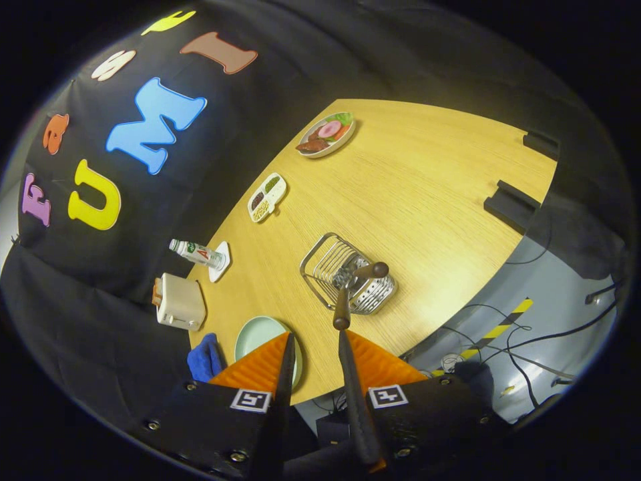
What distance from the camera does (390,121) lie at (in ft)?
1.426

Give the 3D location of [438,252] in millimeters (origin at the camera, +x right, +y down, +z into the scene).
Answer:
(160, 17, 267)

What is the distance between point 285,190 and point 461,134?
1.478 ft

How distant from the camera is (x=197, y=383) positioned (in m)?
0.062

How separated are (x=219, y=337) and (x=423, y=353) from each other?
82.9cm

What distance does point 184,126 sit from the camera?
0.496 metres

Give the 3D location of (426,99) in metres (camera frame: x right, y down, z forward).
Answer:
(0.279, -0.427, 0.404)

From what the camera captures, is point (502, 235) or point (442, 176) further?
point (442, 176)

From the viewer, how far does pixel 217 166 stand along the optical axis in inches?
25.19

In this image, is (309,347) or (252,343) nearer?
(309,347)

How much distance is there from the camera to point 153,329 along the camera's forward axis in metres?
0.661

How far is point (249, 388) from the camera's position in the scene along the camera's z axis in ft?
0.233

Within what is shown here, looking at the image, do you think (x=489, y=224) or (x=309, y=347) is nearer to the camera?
(x=489, y=224)

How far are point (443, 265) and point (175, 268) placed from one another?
936 mm

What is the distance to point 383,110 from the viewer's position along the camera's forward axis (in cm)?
47.0

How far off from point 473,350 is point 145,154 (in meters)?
1.475

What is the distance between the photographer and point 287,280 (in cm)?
42.7

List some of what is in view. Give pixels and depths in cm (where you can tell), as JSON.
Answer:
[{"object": "light wood-grain worktop", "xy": [417, 194], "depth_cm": 32.4}, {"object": "blue cloth", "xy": [205, 357], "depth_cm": 41.8}, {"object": "pale-green plate", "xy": [257, 334], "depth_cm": 40.5}, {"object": "silver wire cutlery holder", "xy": [347, 274]}]
